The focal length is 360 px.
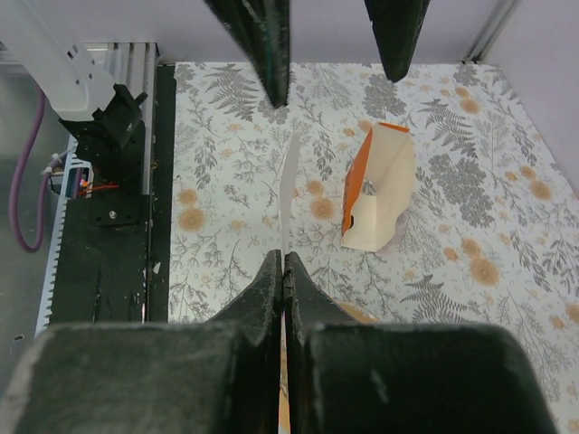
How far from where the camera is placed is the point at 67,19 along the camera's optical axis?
2.113 ft

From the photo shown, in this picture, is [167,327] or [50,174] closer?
[167,327]

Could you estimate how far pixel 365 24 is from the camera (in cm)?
74.2

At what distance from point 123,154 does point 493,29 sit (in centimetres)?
80.8

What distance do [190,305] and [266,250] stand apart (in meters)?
0.129

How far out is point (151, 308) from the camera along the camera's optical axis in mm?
464

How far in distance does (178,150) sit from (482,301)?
528 millimetres

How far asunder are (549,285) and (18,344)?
2.423 ft

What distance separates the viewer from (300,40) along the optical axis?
753 mm

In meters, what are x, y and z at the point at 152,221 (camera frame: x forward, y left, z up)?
(0.529, 0.203, -0.004)

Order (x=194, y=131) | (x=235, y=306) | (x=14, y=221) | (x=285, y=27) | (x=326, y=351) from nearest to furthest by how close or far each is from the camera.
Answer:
(x=326, y=351) → (x=235, y=306) → (x=285, y=27) → (x=14, y=221) → (x=194, y=131)

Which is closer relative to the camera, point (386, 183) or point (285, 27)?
point (285, 27)

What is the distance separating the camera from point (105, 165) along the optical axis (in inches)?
19.17

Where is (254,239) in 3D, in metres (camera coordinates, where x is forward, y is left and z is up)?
(0.527, 0.049, -0.031)

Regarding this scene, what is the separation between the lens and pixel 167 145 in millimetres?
598

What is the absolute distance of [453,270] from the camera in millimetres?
535

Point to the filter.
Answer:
(288, 185)

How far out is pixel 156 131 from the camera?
24.07 inches
